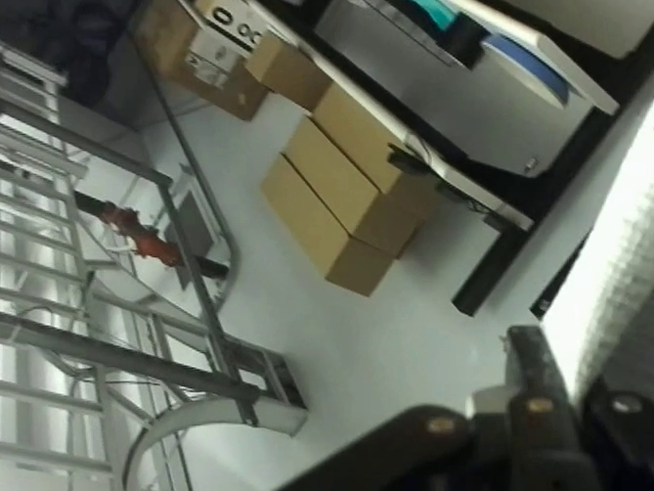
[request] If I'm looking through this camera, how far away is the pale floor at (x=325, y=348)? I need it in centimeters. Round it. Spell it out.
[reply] two hundred thirty centimetres
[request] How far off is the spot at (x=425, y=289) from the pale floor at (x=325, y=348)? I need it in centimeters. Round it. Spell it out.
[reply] forty-five centimetres
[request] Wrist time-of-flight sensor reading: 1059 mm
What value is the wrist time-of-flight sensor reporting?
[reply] The wrist time-of-flight sensor is reporting 1059 mm.
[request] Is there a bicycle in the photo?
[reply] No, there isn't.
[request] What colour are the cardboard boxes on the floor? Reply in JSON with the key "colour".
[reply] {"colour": "brown"}
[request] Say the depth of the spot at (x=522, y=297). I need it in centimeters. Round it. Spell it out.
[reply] one hundred seventy-two centimetres
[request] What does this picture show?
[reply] A tilted view of a workspace with cardboard boxes on a pale floor, a table with dark legs on one side and a metal frame with rungs on the other.
